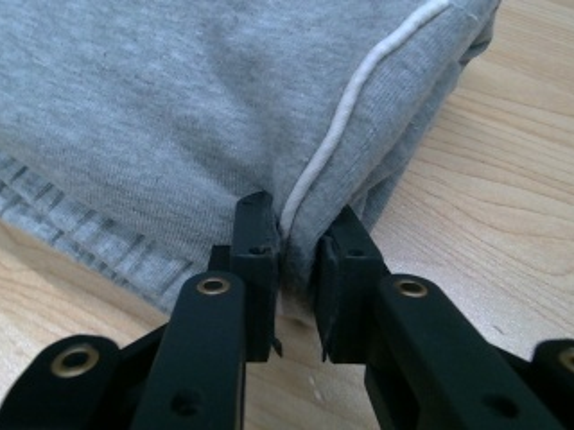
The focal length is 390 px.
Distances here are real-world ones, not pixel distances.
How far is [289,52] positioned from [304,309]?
68 millimetres

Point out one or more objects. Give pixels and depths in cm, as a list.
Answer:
- garment [110, 108]: 10.3 cm

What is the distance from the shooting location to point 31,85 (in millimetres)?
95

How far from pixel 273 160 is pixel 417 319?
1.94 inches

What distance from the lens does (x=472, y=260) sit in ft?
0.426

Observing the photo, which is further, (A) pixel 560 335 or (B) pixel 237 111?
(A) pixel 560 335

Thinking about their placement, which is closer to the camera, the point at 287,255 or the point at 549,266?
the point at 287,255

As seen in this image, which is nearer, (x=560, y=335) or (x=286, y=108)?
(x=286, y=108)

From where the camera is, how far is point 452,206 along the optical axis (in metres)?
0.138

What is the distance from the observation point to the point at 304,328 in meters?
0.109

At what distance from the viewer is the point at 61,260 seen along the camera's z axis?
0.122 metres

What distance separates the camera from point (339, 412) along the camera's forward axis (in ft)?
0.352

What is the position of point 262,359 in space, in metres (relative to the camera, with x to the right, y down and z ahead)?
(-0.005, 0.029, 0.079)

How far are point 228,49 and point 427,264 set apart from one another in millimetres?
90

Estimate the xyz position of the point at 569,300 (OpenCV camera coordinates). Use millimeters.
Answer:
(86, 26, 125)

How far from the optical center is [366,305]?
0.251 feet

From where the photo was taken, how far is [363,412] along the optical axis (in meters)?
0.108

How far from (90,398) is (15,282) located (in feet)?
0.302
